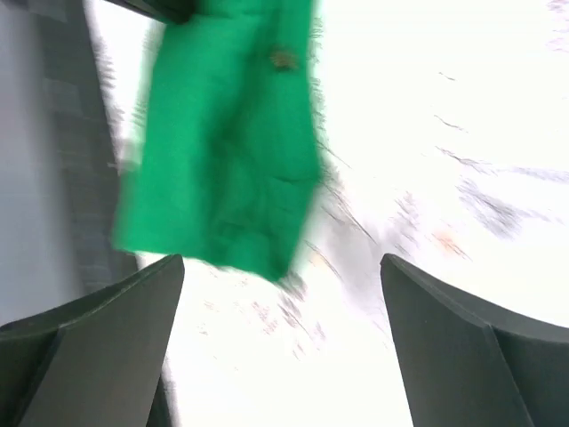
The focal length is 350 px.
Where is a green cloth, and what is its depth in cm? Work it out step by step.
Location: (220, 191)
Edge pixels: (148, 110), (315, 146)
Size in pixels = sqrt((315 - 148)**2 + (146 - 110)**2) = 171 px
Real size ~ 10.6 cm
Distance = focal length * real size / size in pixels = 350 * 10.6 / 171 = 21.7 cm
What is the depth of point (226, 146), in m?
0.228
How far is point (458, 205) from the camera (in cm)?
18.2
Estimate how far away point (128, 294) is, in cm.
9.9
